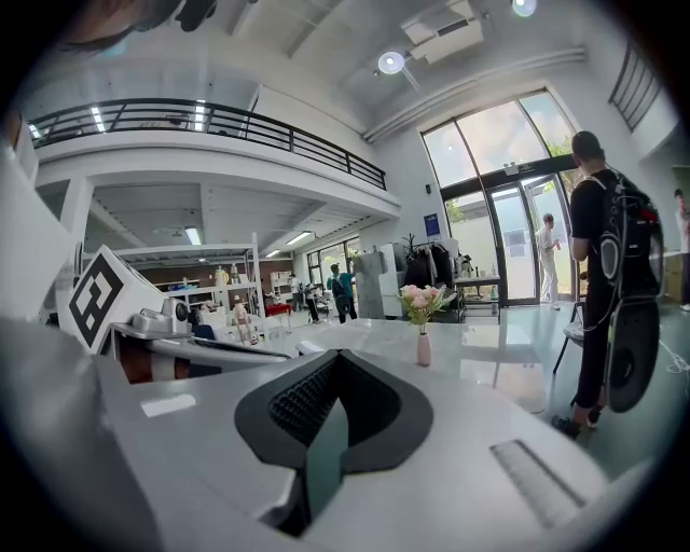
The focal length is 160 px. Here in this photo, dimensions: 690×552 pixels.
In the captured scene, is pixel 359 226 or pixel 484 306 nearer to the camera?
pixel 484 306

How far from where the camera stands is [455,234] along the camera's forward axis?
3150mm

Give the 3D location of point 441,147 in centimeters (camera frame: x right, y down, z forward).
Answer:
(233.5, -295.8, 297.4)

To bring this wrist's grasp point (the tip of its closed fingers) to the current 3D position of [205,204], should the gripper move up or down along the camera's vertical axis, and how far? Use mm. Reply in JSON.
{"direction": "up", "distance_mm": 1100}

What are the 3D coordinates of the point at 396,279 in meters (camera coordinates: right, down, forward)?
(1.135, 0.170, 3.393)

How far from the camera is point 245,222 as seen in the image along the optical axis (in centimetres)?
331.6

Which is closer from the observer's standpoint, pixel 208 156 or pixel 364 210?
pixel 208 156

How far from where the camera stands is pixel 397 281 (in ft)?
11.091

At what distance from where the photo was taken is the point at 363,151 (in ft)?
12.015

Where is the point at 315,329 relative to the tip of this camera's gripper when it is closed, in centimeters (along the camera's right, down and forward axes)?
(-73.3, 149.2, 411.2)

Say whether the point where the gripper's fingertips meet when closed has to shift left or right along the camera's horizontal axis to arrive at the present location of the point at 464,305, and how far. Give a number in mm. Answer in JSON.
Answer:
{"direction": "right", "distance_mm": 2252}

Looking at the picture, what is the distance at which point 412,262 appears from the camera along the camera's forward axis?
2901mm

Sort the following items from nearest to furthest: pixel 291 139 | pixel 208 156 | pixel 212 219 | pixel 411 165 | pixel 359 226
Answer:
pixel 208 156
pixel 291 139
pixel 212 219
pixel 411 165
pixel 359 226

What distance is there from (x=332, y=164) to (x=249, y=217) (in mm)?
2042

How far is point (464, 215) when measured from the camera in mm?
2960

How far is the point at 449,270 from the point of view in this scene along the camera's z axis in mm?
2837

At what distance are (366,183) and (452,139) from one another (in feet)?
8.274

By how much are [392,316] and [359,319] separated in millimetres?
2494

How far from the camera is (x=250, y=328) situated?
5.077 feet

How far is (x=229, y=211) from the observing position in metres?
2.679

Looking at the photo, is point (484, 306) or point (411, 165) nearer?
point (484, 306)

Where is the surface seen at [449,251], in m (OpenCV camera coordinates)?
(2.086, -0.395, 2.883)

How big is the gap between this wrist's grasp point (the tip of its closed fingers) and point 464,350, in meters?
0.753

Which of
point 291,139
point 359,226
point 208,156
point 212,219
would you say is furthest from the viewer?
point 359,226

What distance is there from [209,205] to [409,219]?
4.094m

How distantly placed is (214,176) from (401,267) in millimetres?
3708

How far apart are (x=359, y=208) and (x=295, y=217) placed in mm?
1492
